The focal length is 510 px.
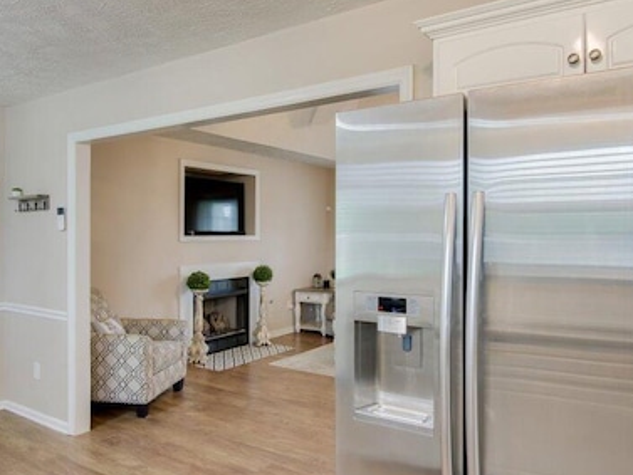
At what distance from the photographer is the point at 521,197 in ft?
4.39

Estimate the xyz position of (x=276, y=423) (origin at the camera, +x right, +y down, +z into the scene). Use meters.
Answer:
(-0.32, 1.45, 3.96)

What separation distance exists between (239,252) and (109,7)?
176 inches

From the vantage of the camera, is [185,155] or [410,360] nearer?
[410,360]

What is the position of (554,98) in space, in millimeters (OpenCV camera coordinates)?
(608, -356, 1315)

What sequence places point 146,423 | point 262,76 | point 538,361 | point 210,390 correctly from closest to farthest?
point 538,361
point 262,76
point 146,423
point 210,390

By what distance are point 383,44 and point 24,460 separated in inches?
131

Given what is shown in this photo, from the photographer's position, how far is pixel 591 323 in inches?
49.3

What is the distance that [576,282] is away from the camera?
4.17ft

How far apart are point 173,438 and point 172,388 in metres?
1.13

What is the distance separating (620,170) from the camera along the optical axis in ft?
4.04

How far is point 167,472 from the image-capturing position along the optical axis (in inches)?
123

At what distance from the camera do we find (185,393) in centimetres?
466

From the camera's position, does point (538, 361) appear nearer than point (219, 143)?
Yes

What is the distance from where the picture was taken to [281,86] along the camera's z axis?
2.61 m

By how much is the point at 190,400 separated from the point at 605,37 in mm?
4084

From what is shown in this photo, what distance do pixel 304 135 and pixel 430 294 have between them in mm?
5176

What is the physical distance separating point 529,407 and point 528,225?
1.53ft

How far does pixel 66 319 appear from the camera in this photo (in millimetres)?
3740

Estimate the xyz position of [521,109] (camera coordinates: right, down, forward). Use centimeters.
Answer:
(54, -34, 135)

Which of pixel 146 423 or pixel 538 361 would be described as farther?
pixel 146 423

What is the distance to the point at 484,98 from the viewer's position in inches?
55.5

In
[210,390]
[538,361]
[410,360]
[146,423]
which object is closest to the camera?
[538,361]
